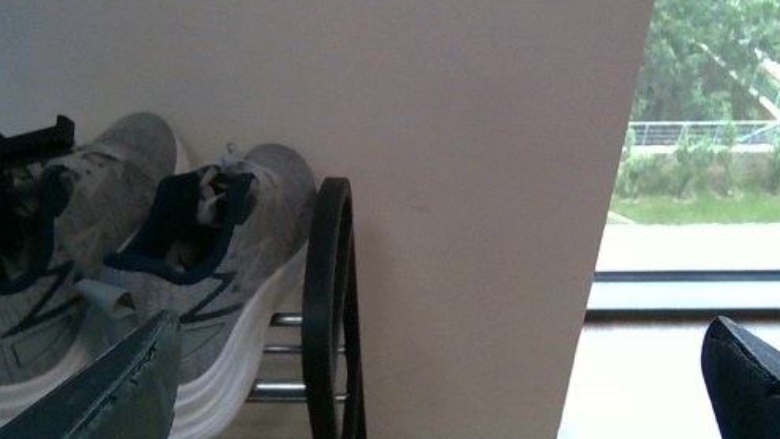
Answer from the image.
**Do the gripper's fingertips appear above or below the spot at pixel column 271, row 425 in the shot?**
Above.

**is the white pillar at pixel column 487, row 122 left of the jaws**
Nope.

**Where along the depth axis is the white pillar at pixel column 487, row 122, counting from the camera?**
52.3 centimeters.

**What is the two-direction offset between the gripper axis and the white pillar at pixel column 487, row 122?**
7.0 centimeters right / 14.2 centimeters down.

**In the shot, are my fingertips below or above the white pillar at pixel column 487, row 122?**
Below.

